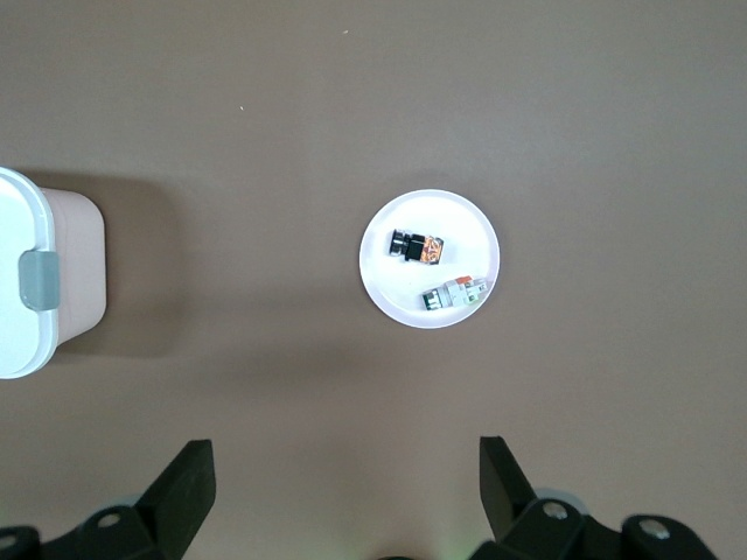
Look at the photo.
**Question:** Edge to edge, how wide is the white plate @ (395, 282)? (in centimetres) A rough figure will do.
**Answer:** 18

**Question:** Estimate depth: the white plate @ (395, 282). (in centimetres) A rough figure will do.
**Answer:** 62

